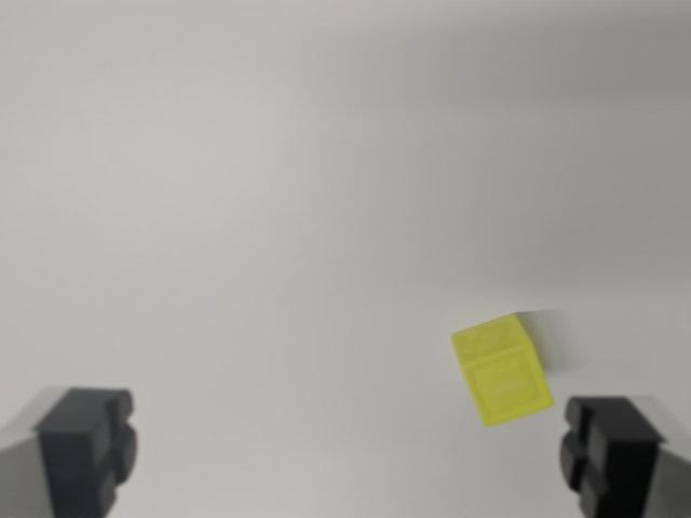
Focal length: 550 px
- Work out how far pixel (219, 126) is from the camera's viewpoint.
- 406 millimeters
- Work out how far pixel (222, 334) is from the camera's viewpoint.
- 456 millimeters
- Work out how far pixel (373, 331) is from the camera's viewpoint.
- 450 millimeters
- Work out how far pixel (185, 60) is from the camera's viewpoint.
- 394 millimeters
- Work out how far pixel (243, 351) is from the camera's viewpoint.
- 460 millimeters
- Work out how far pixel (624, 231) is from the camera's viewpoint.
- 417 millimeters
